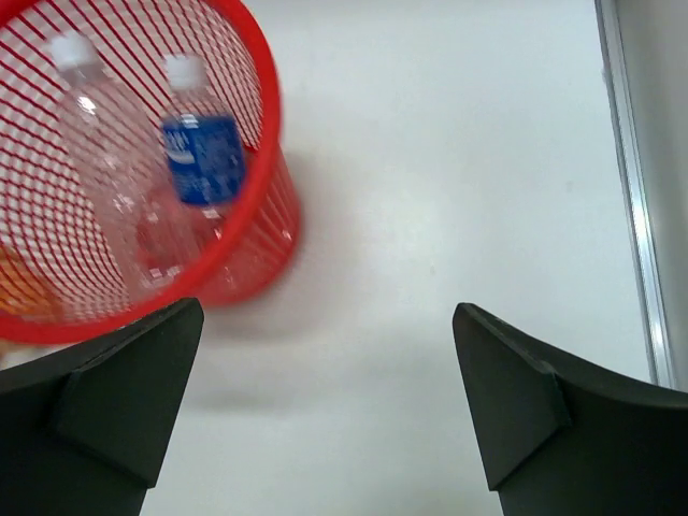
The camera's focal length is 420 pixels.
The distance from the camera to point (54,169) is 14.2 inches.
Of point (565,406) and point (382,153), nearest the camera position is point (565,406).
The distance between the lens and point (442,61) is 18.6 inches.
Along the camera's viewing axis, point (624,31) is 18.2 inches out.
From where the picture was taken, point (584,59) is about 17.8 inches away.
The distance of point (382,153) from point (528,284) is about 8.1 inches.
